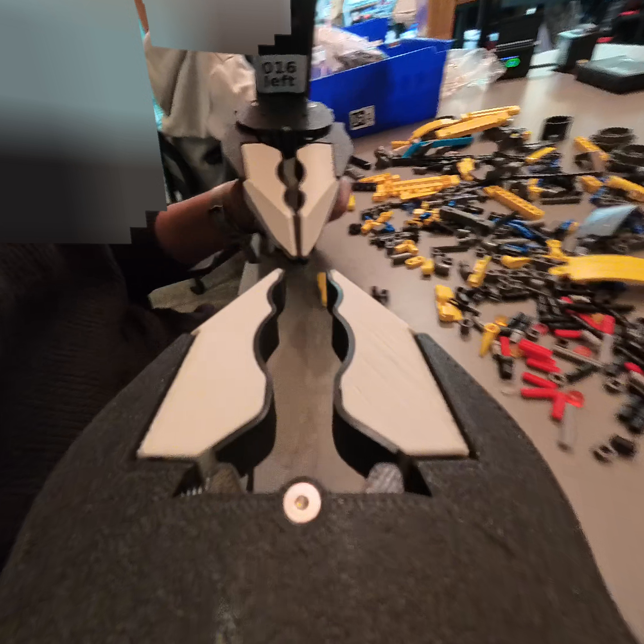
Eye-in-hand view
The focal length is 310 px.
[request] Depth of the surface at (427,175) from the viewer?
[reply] 39 cm.
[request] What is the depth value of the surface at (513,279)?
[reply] 23 cm.
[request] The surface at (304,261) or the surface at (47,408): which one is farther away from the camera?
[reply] The surface at (304,261).
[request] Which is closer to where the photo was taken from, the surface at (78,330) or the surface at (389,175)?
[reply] The surface at (78,330).
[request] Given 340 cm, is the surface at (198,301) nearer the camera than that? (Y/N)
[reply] Y.
